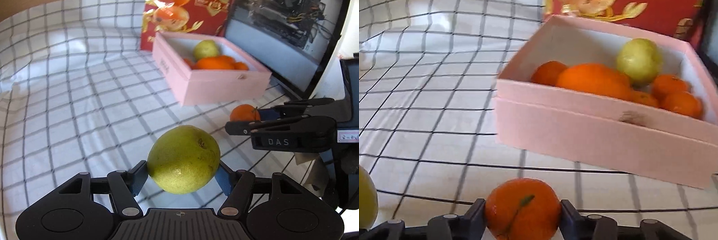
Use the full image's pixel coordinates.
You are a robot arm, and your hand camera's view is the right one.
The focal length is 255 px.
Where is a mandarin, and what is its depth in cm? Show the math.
Position in the image: (522, 213)
Opposite edges: (485, 214), (559, 214)
Span in the image = 559 - 485 = 74 px
Actual span ≈ 3.5 cm
Distance = focal length * actual span / span in the image = 255 * 3.5 / 74 = 12.1 cm
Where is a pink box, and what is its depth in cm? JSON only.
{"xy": [607, 133], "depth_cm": 18.5}
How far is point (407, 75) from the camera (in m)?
0.344
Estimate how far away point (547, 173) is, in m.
0.209
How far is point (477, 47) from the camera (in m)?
0.393
